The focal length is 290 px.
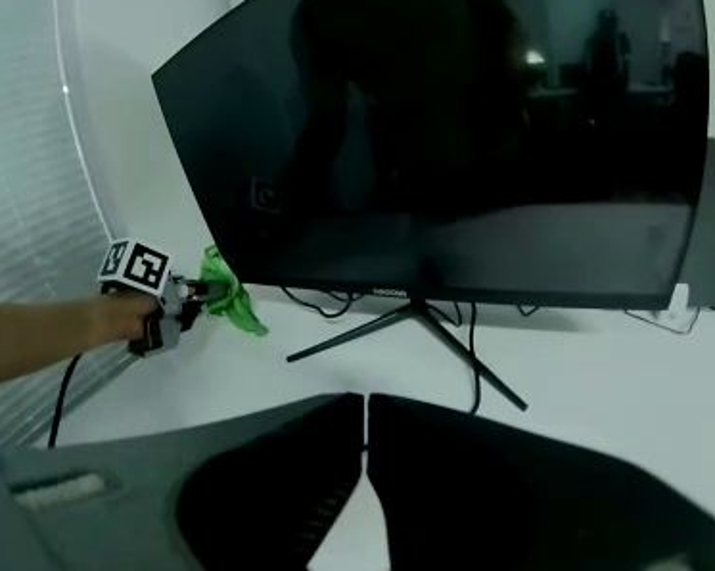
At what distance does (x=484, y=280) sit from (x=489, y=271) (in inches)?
0.54

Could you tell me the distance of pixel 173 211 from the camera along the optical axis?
22.66 inches

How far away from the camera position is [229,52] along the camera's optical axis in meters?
0.242

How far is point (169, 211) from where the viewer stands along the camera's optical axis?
1.860ft

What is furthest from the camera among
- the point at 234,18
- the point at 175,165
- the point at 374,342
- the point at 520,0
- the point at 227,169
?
the point at 175,165

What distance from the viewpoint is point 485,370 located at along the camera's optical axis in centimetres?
34.2

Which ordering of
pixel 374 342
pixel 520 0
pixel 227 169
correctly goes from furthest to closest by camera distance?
pixel 374 342 → pixel 227 169 → pixel 520 0

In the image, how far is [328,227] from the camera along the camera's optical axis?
1.101ft

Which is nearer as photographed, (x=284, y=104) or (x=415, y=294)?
(x=284, y=104)

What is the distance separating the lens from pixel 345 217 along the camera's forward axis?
1.035 feet

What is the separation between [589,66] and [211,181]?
1.496 feet

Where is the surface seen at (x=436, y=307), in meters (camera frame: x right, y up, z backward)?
(0.128, -0.038, -0.465)

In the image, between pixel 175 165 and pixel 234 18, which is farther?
pixel 175 165

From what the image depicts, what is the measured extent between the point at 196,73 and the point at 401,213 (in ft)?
1.017

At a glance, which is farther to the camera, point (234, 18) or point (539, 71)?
point (234, 18)

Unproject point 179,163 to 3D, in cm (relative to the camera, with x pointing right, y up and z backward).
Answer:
(-41.2, 26.8, -56.6)

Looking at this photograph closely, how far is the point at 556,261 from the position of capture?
239 millimetres

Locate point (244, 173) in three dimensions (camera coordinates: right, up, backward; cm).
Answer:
(-14.9, 14.3, -34.3)

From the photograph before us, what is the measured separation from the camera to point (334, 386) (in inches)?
15.43

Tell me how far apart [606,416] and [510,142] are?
301 millimetres

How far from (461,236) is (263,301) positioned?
0.469 metres

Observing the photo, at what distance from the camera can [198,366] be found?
48.7 centimetres

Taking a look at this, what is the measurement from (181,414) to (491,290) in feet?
1.565
